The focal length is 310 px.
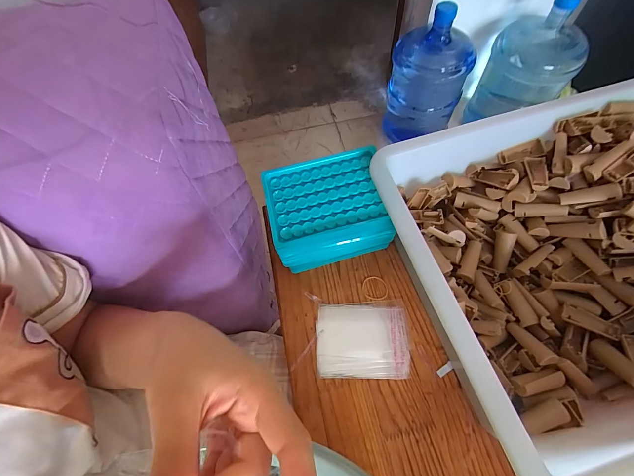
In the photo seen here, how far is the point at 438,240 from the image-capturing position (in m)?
0.367

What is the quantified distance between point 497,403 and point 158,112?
32.1 centimetres

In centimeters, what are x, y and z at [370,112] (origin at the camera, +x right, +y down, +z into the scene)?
(21.3, -50.5, 123.6)

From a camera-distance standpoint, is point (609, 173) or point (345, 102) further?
point (345, 102)

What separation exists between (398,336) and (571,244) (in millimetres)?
217

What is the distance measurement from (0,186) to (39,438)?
16.7cm

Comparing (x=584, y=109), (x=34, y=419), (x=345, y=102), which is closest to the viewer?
(x=34, y=419)

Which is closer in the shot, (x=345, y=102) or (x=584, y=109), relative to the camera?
(x=584, y=109)

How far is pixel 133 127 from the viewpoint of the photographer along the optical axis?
211 millimetres

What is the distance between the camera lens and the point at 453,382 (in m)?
0.333

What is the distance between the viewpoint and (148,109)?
21.5 centimetres

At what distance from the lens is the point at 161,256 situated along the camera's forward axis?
0.928 feet

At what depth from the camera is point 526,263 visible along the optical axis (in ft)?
1.095

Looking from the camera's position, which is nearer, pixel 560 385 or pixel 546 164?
pixel 560 385

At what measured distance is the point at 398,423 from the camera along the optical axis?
320 mm

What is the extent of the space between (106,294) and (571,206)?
49.0cm

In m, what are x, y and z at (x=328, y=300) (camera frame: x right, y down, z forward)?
(0.014, 0.078, 0.386)

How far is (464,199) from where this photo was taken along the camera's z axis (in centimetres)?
36.6

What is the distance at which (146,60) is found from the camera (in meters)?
0.234

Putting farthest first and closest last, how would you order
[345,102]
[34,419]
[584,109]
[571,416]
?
[345,102] > [584,109] > [571,416] > [34,419]

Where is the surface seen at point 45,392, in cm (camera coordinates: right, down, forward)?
(-17.7, 10.0, 20.2)

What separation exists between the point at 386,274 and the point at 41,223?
1.123ft

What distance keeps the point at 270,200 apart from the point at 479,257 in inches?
9.65
